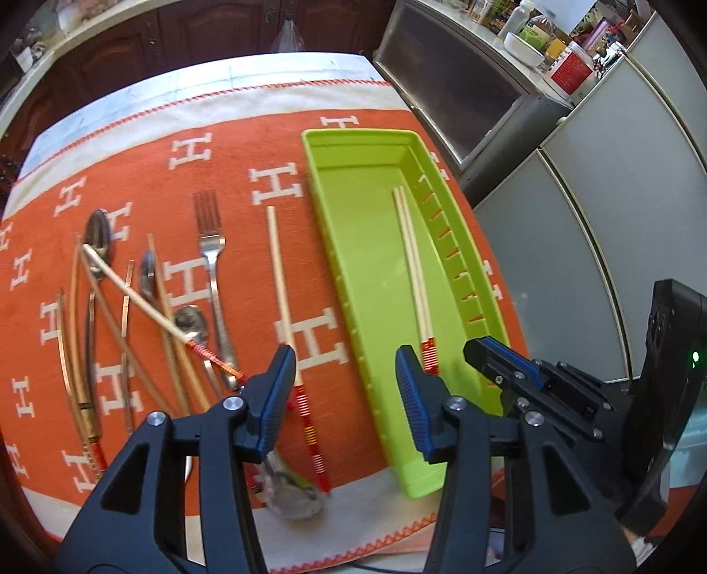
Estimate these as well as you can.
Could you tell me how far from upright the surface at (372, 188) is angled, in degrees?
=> 89
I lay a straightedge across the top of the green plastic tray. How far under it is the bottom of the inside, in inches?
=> 2
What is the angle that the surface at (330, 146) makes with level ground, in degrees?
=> 78
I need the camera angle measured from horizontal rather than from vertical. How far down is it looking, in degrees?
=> 67
